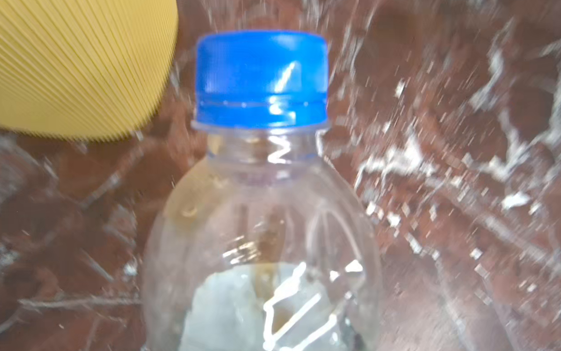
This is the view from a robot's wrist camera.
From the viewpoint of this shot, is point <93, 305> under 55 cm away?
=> yep
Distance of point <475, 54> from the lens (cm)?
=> 38.1 cm
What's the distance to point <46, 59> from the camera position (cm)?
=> 18.2 cm
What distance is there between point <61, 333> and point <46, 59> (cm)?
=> 20.4 cm
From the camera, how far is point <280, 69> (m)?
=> 0.062 m
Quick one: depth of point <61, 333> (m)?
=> 0.249 m
